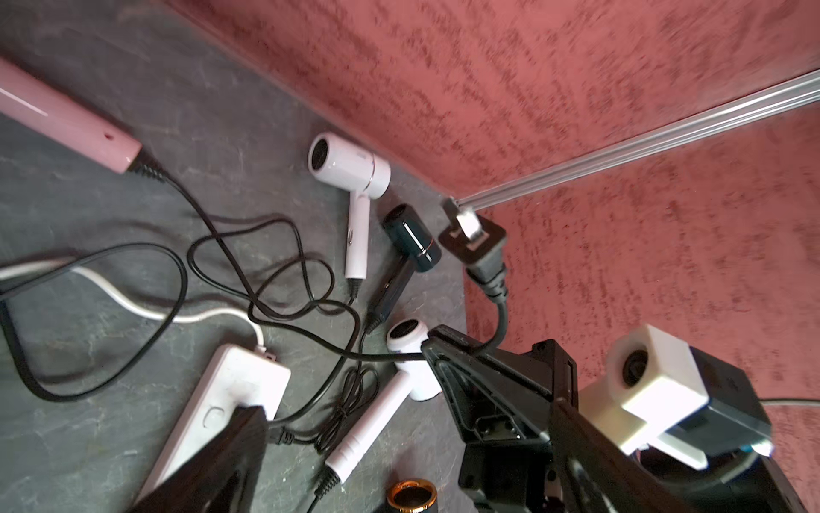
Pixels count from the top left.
- Distance from the jaw tips to the power strip along the approach axis? No need to be exact.
- 15 cm
- What's the lateral misalignment of the power strip relative to the jaws? No need to be exact.
- Left by 17 cm
